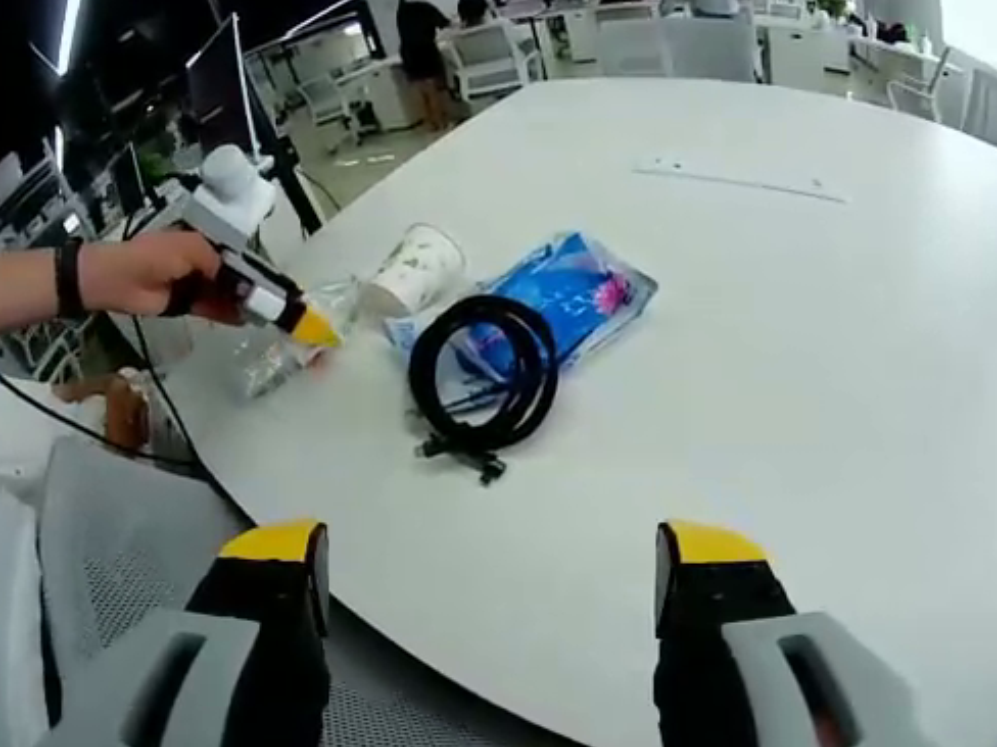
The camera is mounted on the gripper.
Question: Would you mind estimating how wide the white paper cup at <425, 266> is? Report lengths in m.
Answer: 0.059 metres

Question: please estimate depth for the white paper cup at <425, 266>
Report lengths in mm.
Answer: 393 millimetres

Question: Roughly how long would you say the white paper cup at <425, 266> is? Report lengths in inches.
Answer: 3.7 inches

